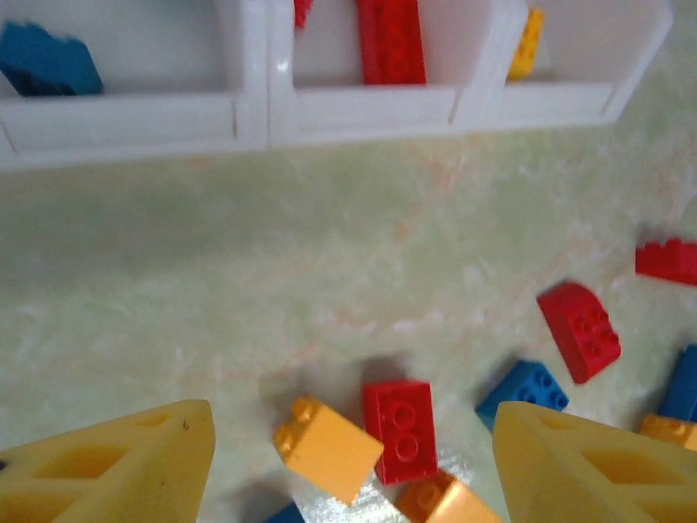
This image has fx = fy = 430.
The direct distance between pixel [395, 307] and the table at pixel [327, 262] works out to 5 centimetres.
In terms of distance to the camera, between pixel [175, 137] and pixel [395, 307] the larger belongs to pixel [395, 307].
The distance from pixel [145, 507] to pixel [175, 137] is 17 centimetres.
Between the table at pixel [327, 262] and pixel [566, 262], the more distant from the lens is pixel [566, 262].
Of pixel [131, 227] and pixel [145, 507], the one in front from the camera's view is pixel [145, 507].
From the viewpoint of this photo, pixel [449, 160] is 28 centimetres away.
